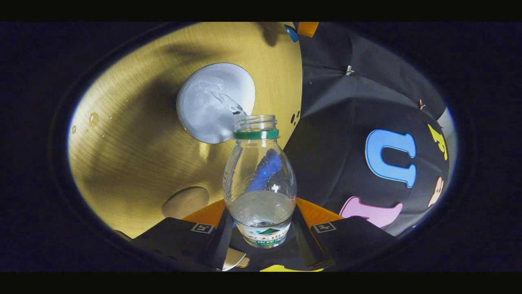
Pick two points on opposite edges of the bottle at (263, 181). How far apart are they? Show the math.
Actual size: about 5.7 cm
Edges: (223, 181), (295, 181)
Size in the image = 295 - 223 = 72 px
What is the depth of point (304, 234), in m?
0.08
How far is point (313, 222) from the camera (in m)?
0.08
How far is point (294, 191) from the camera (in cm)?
10.4
